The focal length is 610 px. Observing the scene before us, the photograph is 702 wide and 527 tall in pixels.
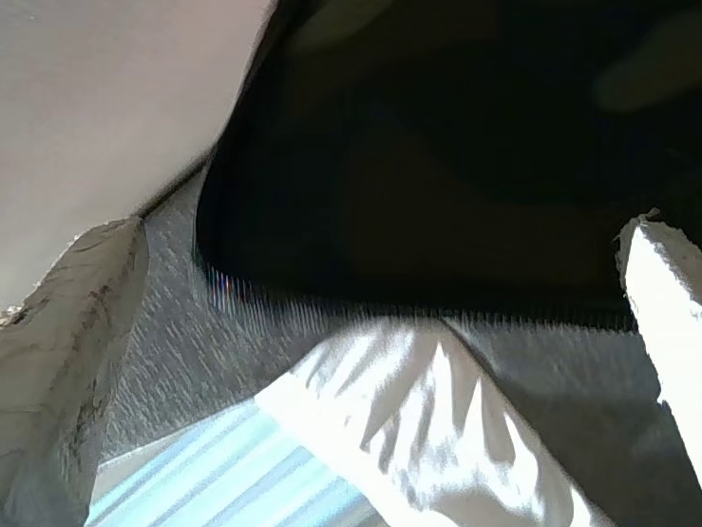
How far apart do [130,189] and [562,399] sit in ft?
1.994

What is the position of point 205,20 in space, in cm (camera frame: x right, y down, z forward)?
(-9.1, -15.2, 38.4)

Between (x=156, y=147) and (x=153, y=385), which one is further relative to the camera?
(x=153, y=385)

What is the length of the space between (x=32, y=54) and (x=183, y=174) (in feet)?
1.600

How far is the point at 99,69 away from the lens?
33.3cm

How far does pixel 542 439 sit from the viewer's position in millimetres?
836

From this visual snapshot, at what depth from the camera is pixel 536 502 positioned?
84.2 centimetres

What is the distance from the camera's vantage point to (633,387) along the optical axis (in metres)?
0.819

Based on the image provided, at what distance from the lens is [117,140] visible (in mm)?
463

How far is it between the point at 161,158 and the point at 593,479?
703 millimetres

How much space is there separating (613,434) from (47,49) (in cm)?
81.3

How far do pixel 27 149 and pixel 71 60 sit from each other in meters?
0.084

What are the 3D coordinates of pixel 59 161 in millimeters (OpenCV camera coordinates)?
(-199, -69, 412)

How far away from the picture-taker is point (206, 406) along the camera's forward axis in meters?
0.805

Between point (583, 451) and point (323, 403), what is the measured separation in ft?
1.189

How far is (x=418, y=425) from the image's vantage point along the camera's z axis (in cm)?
84.3

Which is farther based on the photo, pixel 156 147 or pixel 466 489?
pixel 466 489

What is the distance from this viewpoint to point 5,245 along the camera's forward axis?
487 millimetres

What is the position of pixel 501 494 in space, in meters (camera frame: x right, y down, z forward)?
(0.209, 0.321, 0.846)

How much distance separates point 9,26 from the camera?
0.785 ft
